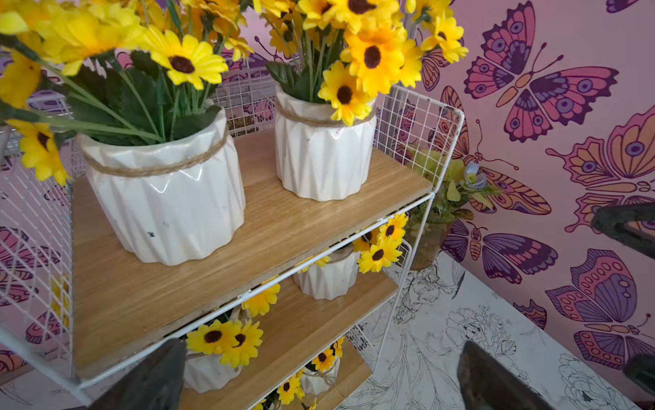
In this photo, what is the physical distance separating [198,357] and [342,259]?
0.168 m

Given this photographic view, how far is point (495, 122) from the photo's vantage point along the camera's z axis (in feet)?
1.933

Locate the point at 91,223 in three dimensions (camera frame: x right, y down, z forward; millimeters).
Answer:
(-185, 14, 212)

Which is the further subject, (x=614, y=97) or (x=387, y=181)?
(x=614, y=97)

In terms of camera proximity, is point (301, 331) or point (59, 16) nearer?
point (59, 16)

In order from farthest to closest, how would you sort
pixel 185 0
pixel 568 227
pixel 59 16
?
pixel 568 227, pixel 185 0, pixel 59 16

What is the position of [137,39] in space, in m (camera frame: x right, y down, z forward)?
(-0.077, -0.063, 0.108)

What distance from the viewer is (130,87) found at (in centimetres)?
13.1

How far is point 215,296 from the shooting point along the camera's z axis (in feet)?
0.565

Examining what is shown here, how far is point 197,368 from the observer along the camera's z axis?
0.824 ft

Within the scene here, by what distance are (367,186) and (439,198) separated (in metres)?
0.355

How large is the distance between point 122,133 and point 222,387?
0.830 ft

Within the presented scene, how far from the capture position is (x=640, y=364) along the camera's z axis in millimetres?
121

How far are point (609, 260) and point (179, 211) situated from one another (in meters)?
0.703

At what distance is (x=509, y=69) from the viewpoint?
53.5cm

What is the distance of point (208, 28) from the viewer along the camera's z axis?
15.3cm

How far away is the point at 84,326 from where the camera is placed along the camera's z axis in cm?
15.3

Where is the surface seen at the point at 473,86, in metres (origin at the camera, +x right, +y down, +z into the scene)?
(0.318, -0.243, 0.599)

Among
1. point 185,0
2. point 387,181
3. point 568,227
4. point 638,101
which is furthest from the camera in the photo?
point 568,227

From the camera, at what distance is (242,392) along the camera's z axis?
0.921ft

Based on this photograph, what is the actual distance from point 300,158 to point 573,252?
2.044 feet
